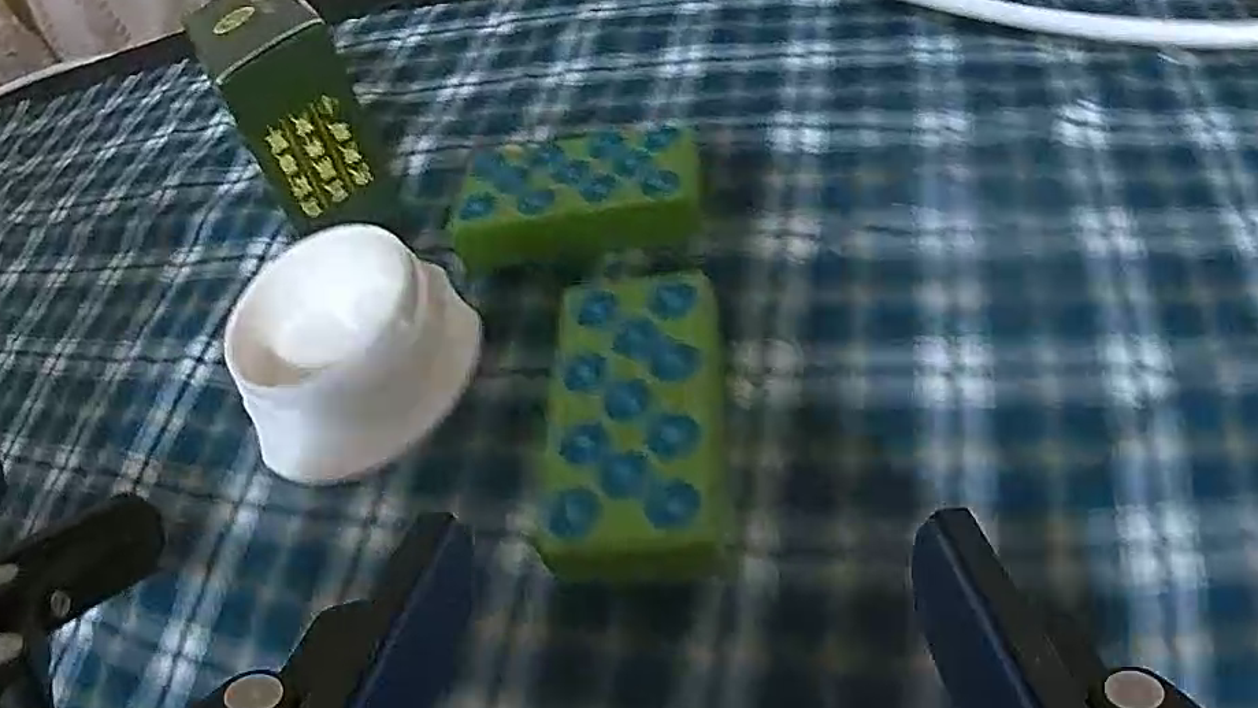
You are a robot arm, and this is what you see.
Width across the green brick at (x=637, y=381), please. I need it in cm.
It measures about 3.2 cm.
distance camera the green brick at (x=637, y=381)
I need it in cm.
Maybe 15.4 cm.
